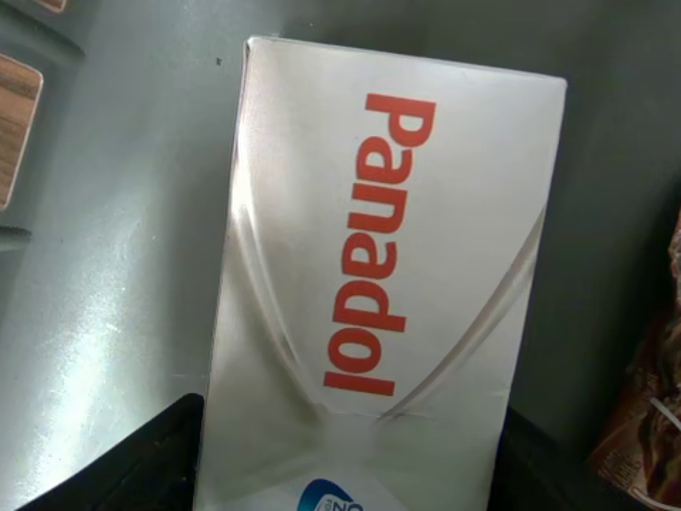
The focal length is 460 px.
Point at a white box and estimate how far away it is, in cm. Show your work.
Position in the image: (397, 146)
Endpoints: (223, 272), (525, 309)
Size in the image = sqrt((525 - 223)**2 + (309 - 272)**2) = 304 px
True size ~ 4.7 cm
Depth = focal length * true size / size in the image = 460 * 4.7 / 304 = 7.1 cm
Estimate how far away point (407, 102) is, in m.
0.068
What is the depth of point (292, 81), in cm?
6.8
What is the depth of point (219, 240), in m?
0.099
